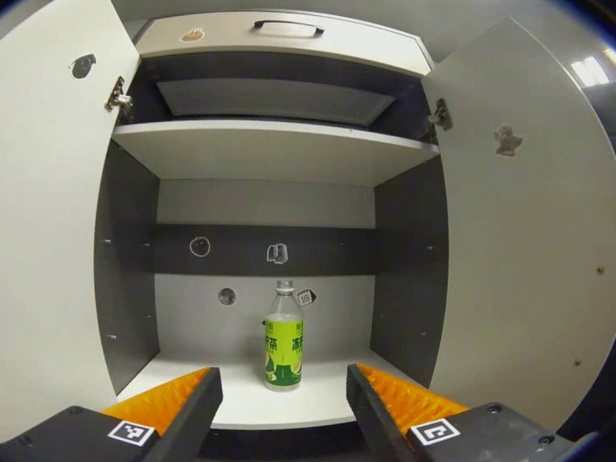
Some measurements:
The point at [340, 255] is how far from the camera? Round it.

About 24 in.

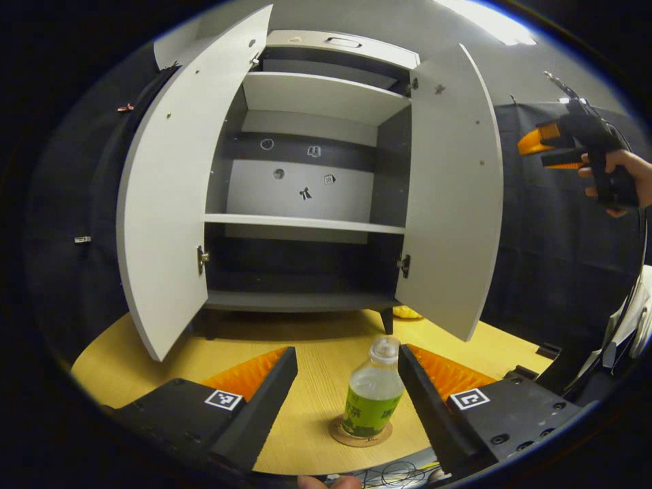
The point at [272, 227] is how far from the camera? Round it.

About 27 in.

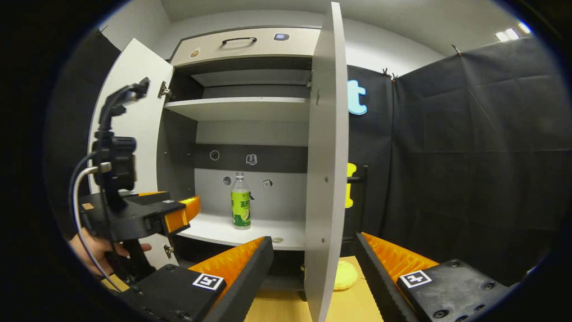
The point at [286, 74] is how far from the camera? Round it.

About 22 in.

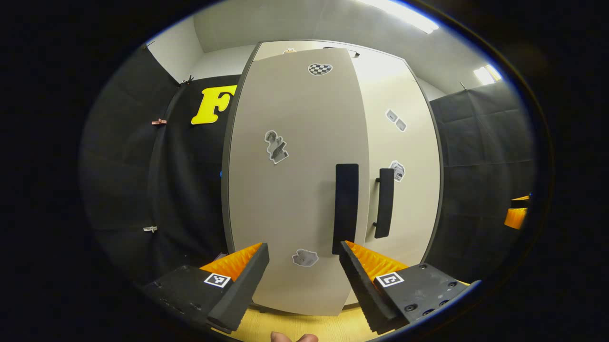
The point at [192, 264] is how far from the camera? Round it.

About 25 in.

